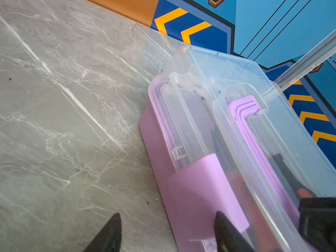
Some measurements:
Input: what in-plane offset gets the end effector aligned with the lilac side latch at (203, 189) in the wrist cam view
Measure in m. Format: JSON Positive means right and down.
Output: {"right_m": 0.025, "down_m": -0.007}
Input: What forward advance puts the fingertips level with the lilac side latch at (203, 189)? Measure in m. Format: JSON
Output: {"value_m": 0.018}
